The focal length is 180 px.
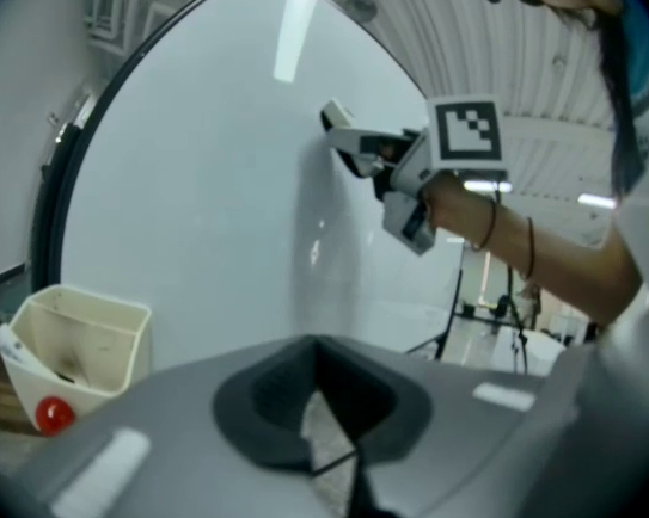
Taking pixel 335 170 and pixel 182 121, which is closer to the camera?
pixel 182 121

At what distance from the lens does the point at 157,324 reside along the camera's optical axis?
0.146 metres

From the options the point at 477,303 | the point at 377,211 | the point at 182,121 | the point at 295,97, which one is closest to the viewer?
the point at 182,121

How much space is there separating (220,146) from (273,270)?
16.3 cm

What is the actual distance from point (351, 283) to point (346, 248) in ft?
0.207

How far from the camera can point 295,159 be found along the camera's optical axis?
0.222 metres

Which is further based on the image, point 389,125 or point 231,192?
point 389,125

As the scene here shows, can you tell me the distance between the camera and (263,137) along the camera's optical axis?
0.192 m

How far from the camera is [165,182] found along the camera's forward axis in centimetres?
13.7

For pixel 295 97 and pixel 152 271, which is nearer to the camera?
pixel 152 271

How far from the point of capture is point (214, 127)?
15.5 centimetres

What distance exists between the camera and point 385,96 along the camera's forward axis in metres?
0.331

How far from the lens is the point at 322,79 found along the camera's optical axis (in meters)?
0.226

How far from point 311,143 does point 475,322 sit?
5442mm

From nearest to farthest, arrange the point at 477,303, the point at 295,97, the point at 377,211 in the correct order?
the point at 295,97 → the point at 377,211 → the point at 477,303

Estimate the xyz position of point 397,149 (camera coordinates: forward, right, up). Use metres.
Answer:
(0.153, 0.073, 0.106)

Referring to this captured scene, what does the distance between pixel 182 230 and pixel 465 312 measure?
5.839 m

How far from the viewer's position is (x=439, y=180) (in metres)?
0.153

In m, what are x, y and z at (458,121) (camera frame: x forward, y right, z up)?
(0.102, 0.108, 0.107)

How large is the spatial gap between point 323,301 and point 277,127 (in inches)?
10.29

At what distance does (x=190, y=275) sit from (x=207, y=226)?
5.6cm

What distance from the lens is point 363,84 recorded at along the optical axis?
28.5cm

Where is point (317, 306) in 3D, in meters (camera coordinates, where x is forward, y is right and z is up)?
(0.272, -0.011, -0.073)
